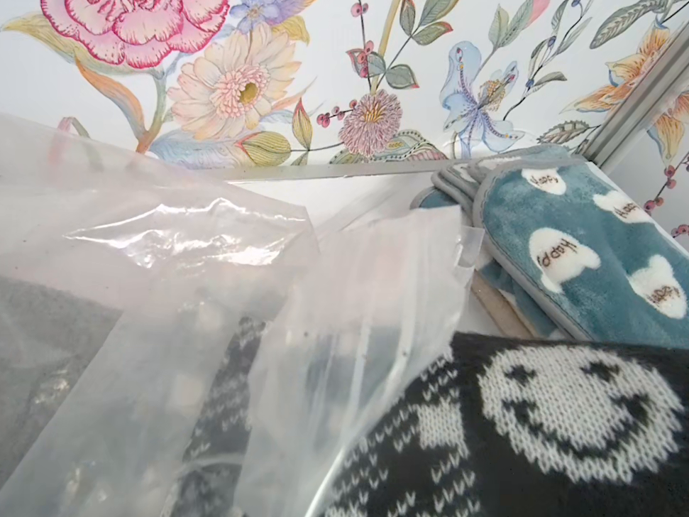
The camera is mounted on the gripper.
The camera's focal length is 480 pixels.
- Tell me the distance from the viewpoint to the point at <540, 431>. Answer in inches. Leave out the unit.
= 8.4
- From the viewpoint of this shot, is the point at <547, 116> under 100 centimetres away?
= Yes
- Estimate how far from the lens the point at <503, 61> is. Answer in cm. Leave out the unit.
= 64.2
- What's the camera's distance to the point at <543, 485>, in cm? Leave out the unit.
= 20.1
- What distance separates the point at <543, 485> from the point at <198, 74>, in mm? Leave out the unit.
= 414
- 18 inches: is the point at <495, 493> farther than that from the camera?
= No
